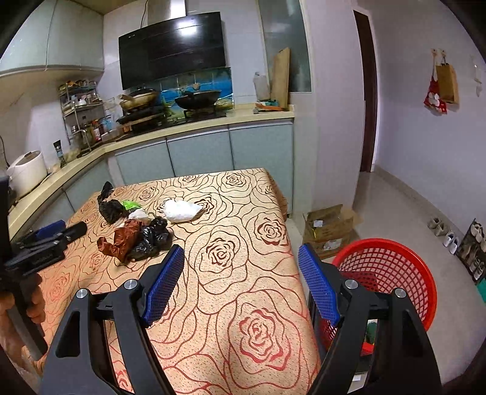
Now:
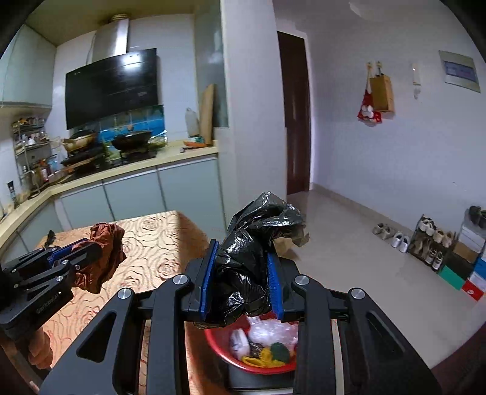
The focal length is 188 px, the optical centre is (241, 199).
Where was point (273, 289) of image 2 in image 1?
on the gripper
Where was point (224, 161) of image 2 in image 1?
[298, 127]
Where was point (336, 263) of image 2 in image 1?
hidden
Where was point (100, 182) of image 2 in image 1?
[164, 139]
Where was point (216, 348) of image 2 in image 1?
hidden
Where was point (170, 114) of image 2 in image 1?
[236, 77]
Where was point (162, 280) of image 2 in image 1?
[268, 244]
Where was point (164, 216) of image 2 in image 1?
[250, 172]
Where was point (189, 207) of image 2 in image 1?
hidden
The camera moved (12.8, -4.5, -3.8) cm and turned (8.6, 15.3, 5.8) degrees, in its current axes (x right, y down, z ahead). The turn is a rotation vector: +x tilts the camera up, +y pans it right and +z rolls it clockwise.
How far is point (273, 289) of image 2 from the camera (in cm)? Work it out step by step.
In image 1: it moves with the camera, so can't triangulate
Depth: about 7.9 cm
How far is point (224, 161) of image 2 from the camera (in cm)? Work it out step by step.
In image 1: (298, 127)
Lens distortion: too large to triangulate
Depth: about 106.5 cm
